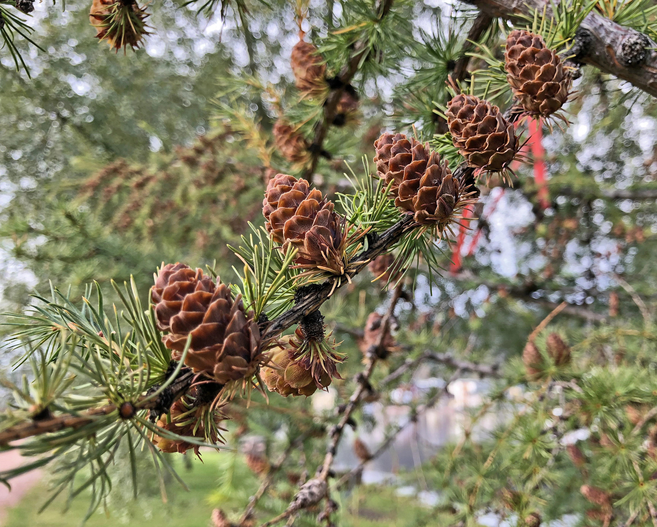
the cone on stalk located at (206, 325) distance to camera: 10.0 cm
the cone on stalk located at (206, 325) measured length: 3.0 cm
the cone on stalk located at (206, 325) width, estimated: 2.0 cm
